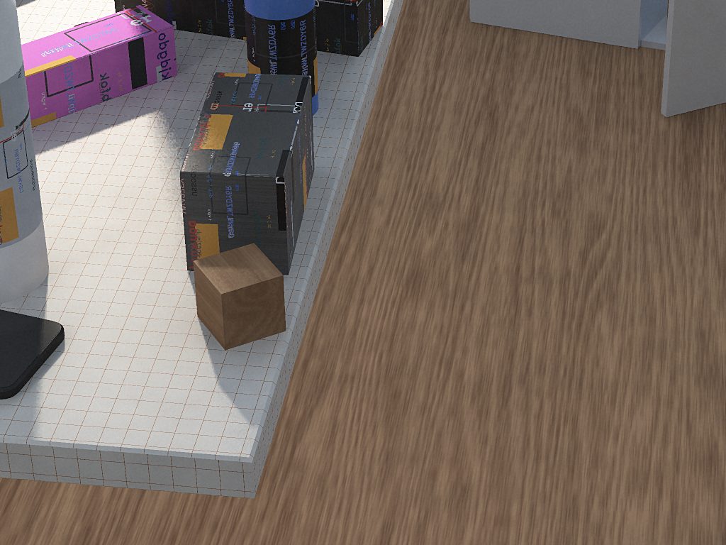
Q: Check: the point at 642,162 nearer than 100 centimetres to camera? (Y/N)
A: N
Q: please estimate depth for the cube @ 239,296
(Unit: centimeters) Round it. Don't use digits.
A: One hundred twenty-two centimetres
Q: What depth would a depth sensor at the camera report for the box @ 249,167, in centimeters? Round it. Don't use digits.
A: One hundred twenty-seven centimetres
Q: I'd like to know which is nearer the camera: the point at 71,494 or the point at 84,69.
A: The point at 84,69
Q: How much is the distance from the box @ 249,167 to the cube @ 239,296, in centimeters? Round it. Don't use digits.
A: Nine centimetres
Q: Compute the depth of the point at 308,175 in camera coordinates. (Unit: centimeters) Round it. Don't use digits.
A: One hundred thirty-eight centimetres
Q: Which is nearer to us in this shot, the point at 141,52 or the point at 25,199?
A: The point at 25,199
